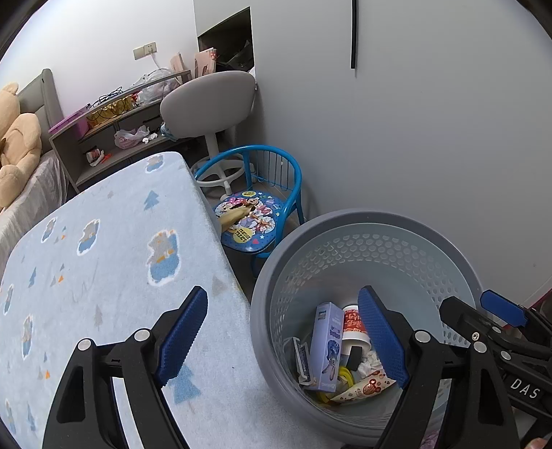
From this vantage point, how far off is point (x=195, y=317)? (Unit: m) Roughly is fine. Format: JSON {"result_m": 0.09}
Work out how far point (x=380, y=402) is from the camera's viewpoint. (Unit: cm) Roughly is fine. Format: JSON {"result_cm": 24}
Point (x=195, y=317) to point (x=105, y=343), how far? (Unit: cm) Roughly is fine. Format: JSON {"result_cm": 21}
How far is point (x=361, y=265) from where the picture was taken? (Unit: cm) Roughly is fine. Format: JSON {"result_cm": 32}
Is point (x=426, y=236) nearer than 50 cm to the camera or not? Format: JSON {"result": true}
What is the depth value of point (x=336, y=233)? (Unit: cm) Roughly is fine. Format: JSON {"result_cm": 27}
